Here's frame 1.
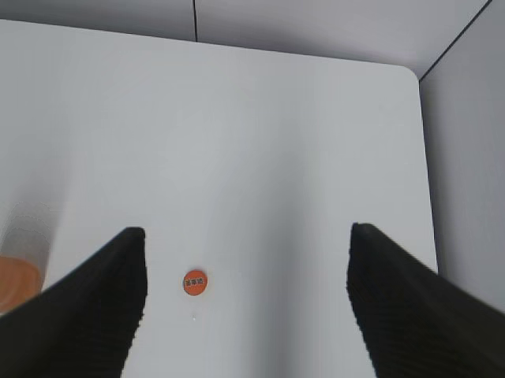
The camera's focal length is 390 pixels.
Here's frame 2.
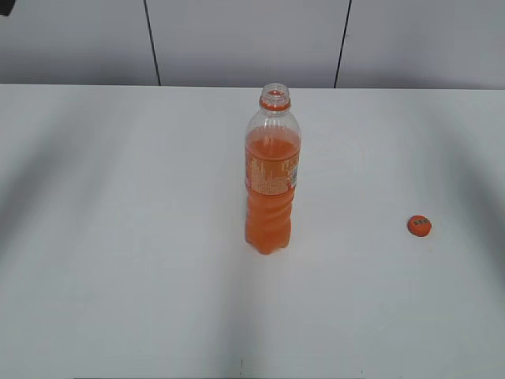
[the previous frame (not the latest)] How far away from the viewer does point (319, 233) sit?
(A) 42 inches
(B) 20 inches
(B)
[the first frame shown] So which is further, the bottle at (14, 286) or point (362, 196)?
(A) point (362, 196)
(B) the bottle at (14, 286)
(A)
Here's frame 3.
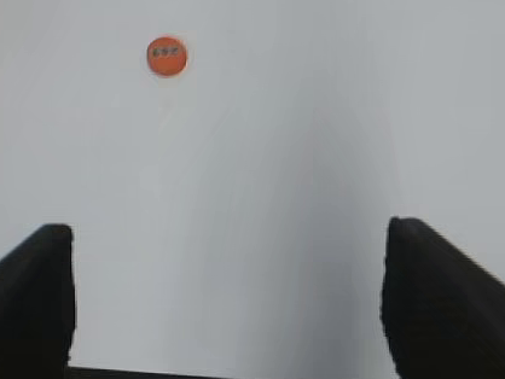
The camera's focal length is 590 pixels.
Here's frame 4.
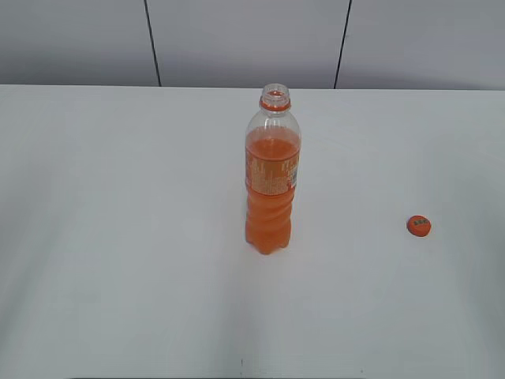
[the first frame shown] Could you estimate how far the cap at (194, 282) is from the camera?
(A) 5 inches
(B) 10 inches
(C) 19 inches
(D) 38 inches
(C)
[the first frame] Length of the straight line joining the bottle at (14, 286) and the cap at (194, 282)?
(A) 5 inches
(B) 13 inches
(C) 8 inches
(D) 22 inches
(C)
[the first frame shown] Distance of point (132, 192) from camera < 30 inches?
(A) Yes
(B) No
(A)
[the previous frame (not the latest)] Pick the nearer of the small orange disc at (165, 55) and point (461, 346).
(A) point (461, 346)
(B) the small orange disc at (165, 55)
(A)
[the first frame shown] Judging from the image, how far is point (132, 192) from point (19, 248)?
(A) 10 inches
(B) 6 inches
(B)
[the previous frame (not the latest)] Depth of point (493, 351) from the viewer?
3 inches
